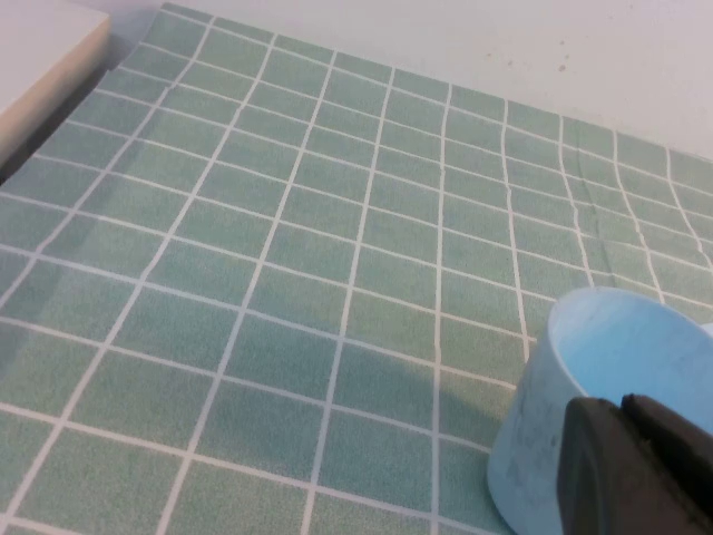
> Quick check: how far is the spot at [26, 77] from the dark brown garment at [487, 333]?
There isn't a dark brown garment in this view.
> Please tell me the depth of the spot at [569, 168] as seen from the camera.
In this image, the depth of the spot at [569, 168] is roughly 52.7 cm.
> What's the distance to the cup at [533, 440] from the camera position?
The image puts the cup at [533, 440] at a depth of 24.5 cm.
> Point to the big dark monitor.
I'd need a view that shows the big dark monitor, and this one doesn't.
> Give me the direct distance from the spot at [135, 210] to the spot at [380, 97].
The distance separating the spot at [135, 210] and the spot at [380, 97] is roughly 24.9 cm.
